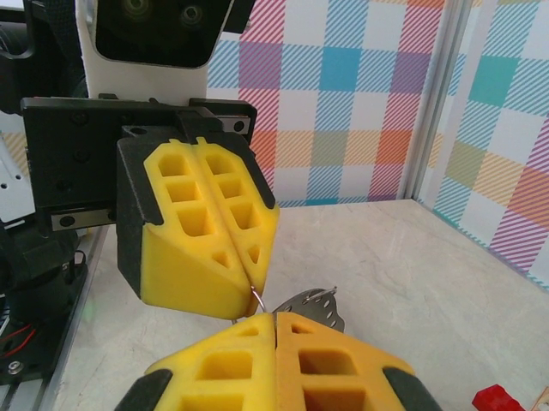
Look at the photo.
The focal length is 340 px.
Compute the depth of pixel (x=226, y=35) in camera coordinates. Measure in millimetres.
628 millimetres.
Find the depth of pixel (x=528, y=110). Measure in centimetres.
59.6 centimetres.
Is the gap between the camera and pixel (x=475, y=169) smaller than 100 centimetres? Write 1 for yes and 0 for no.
1
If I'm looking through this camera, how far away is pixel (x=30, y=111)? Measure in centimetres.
11.0 centimetres.
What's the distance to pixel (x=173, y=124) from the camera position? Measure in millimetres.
139 millimetres.
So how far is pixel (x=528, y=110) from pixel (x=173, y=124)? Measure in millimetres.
692 millimetres.
